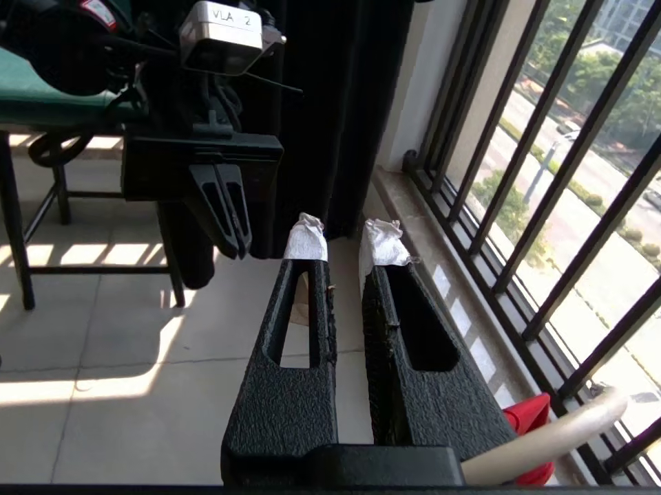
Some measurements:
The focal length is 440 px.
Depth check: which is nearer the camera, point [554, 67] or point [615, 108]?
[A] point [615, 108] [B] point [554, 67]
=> A
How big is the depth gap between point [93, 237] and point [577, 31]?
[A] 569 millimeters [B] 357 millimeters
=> A
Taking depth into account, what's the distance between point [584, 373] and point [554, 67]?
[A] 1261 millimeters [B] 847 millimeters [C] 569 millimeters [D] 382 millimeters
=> C
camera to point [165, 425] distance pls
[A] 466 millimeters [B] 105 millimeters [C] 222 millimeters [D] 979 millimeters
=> D
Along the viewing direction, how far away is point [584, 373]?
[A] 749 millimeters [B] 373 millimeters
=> A
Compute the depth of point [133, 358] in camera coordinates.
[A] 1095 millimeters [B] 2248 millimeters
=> A
